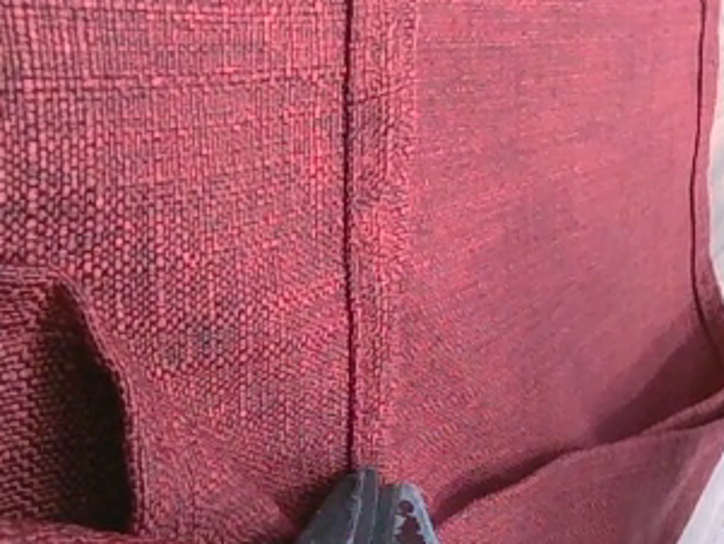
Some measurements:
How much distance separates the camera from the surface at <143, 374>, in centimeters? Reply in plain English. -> Along the camera's viewing axis, the surface at <143, 374> is 11.1 centimeters out.
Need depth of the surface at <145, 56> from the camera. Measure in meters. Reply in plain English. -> From where the picture was taken, the surface at <145, 56> is about 0.112 meters away.
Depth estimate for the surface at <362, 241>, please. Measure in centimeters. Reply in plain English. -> The surface at <362, 241> appears at a camera distance of 14.5 centimeters.
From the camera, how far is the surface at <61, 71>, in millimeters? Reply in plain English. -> Measured from the camera, the surface at <61, 71> is 102 millimeters away.
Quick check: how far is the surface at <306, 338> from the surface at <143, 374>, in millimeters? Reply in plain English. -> The surface at <306, 338> and the surface at <143, 374> are 30 millimeters apart.
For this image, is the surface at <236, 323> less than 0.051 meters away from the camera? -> no
